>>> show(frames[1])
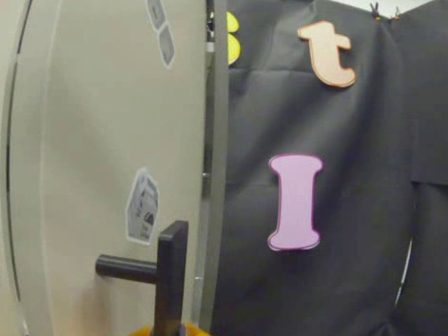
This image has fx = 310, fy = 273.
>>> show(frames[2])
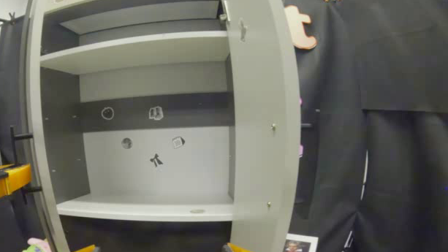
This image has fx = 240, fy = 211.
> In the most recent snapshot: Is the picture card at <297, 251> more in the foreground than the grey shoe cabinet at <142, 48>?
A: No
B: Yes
A
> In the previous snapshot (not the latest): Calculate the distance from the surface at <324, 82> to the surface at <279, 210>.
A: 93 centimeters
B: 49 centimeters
B
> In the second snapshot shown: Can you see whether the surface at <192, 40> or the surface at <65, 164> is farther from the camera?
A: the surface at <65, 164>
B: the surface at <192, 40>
A
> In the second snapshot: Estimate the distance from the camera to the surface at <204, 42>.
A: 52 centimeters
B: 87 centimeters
A
